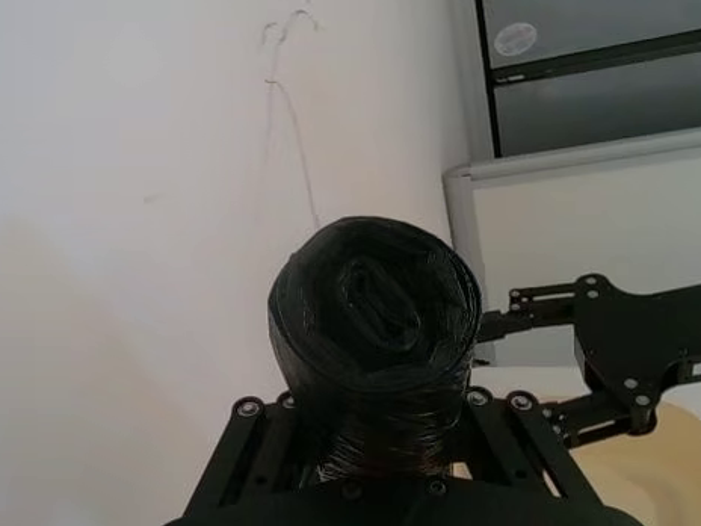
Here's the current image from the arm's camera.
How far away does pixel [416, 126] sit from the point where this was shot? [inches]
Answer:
Approx. 29.3 inches.
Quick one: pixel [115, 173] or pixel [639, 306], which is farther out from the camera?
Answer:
Pixel [639, 306].
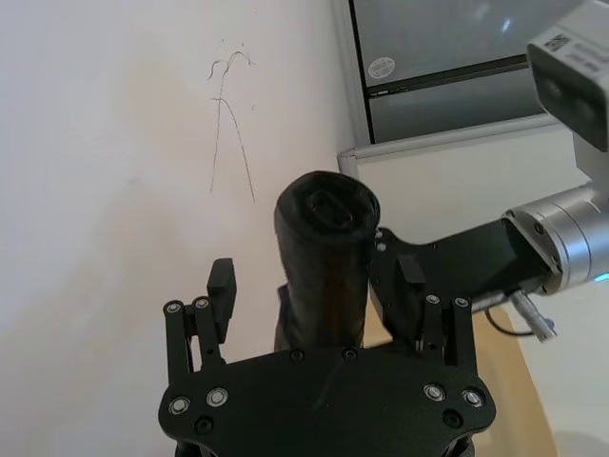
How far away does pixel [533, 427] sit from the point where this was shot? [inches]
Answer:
Approx. 14.2 inches.
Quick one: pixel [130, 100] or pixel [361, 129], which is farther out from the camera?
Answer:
Pixel [361, 129].
